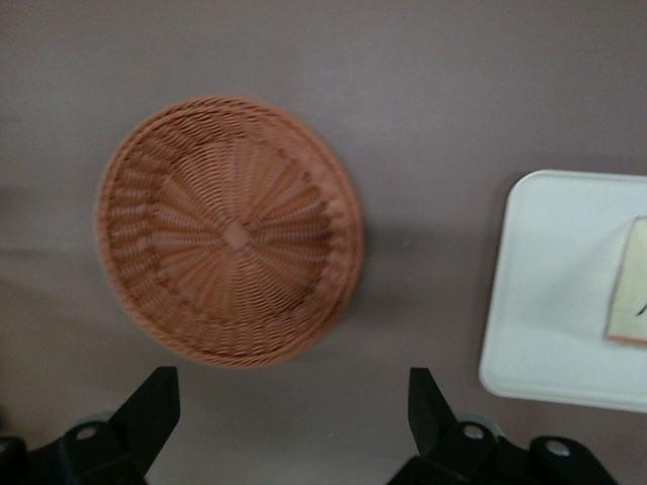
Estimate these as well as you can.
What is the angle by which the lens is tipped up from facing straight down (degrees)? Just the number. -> 13
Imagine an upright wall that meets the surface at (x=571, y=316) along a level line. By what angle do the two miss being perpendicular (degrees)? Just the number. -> 0
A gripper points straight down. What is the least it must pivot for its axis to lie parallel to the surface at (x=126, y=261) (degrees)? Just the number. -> 35
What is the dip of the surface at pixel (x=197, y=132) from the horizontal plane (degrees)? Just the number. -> 60
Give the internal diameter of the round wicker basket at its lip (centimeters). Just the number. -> 27.4
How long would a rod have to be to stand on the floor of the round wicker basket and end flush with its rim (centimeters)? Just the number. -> 4.3
